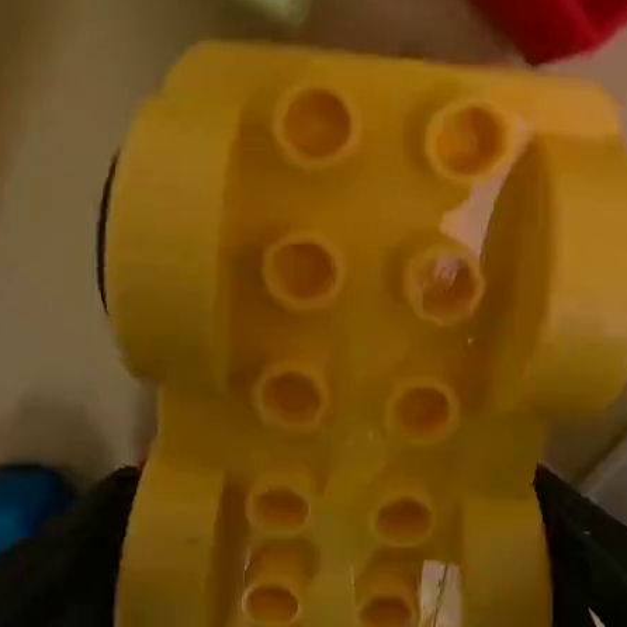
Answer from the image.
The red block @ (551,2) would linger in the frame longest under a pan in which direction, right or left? right
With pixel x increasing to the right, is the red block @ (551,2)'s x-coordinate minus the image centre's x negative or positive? positive
